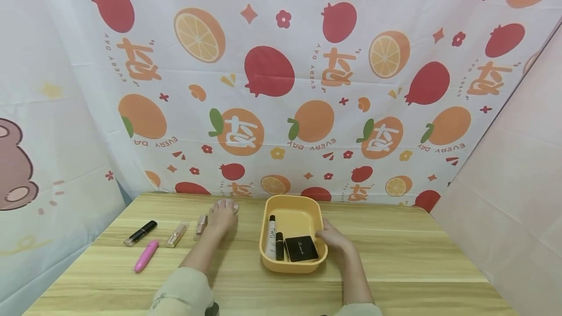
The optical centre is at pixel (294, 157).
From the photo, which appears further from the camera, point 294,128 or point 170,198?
point 170,198

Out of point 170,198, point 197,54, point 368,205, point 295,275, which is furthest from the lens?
point 368,205

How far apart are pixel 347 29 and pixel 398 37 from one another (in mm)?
119

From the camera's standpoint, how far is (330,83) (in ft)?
1.629

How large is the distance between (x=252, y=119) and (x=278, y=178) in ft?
0.753

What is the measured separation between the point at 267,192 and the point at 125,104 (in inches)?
18.28

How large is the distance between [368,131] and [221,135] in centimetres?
41.2

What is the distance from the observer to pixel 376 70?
491 millimetres

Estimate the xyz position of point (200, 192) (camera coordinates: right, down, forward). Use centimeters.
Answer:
(-31.2, 12.9, 69.0)

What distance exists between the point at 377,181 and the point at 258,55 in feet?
1.896

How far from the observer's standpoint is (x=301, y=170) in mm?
655

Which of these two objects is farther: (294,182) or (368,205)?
(368,205)

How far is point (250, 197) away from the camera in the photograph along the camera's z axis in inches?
28.30

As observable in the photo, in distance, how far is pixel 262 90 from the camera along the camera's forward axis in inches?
19.43

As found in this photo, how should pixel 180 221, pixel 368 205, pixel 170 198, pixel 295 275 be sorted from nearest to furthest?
pixel 295 275 < pixel 180 221 < pixel 170 198 < pixel 368 205

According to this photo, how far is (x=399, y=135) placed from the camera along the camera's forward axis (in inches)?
24.89

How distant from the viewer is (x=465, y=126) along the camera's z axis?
0.623m

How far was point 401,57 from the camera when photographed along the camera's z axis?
0.482 metres

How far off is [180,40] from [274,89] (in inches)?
8.50

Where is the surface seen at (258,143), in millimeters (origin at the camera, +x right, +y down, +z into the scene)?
(-102, -42, 584)

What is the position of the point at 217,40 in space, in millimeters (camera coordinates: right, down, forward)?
(-161, -270, 432)

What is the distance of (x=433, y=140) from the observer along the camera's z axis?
25.68 inches
